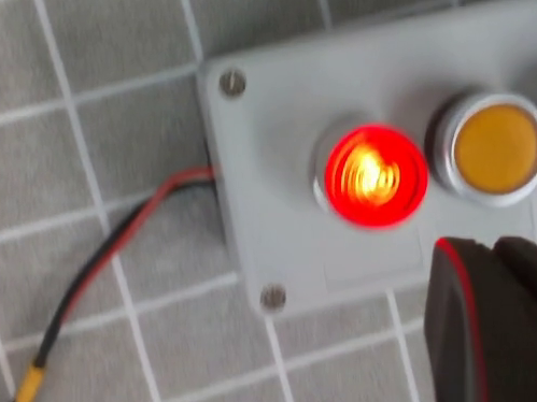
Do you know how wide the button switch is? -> ~25 mm
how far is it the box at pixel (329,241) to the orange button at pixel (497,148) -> ~49 mm
